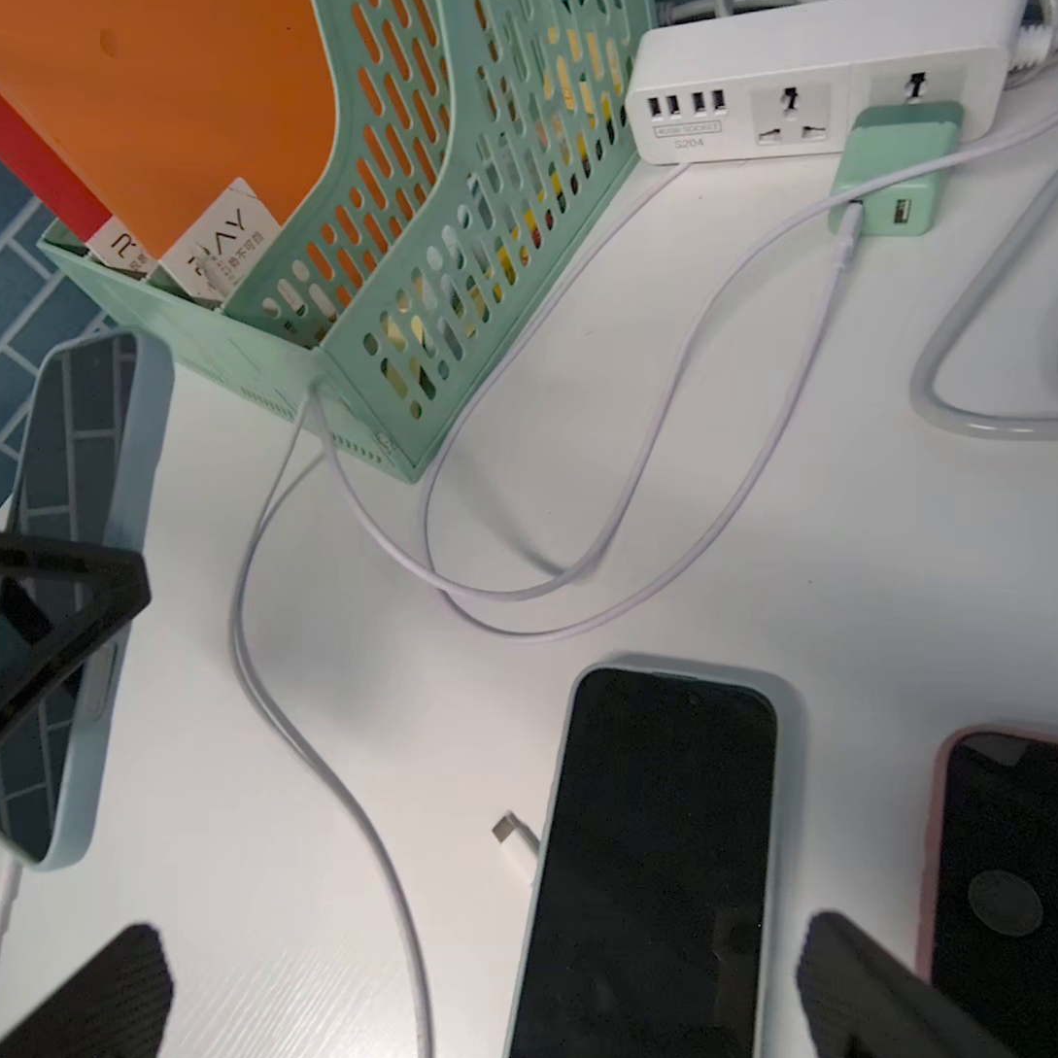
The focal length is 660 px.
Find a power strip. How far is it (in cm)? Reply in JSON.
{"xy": [745, 85], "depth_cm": 30.4}
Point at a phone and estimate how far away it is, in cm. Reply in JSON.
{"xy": [635, 1028], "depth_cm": 20.4}
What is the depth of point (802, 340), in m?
0.29
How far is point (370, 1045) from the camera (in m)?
0.24
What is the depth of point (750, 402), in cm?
28.7
